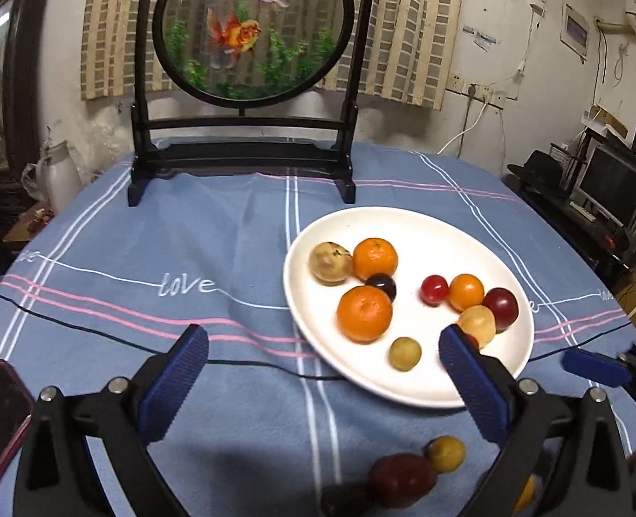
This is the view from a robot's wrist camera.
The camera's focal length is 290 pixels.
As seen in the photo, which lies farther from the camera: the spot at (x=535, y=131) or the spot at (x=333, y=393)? the spot at (x=535, y=131)
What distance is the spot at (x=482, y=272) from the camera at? 30.1 centimeters
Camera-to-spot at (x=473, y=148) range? 110.0 centimeters
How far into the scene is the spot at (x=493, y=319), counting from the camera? 21.6 centimeters
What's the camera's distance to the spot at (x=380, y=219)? 34.4 centimeters
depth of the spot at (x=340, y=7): 29.7 centimeters
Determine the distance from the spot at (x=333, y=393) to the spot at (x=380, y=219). 21.9 centimeters
